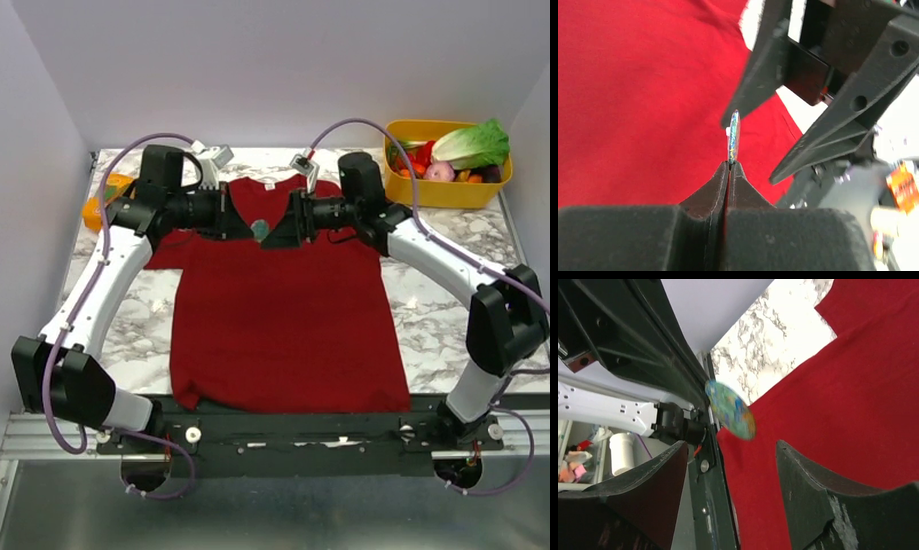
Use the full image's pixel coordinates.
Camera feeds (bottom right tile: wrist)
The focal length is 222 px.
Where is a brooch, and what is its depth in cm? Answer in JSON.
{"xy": [730, 409], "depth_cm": 12.7}
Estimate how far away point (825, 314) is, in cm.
40.1
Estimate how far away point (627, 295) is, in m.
0.116
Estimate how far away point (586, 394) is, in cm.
40.7
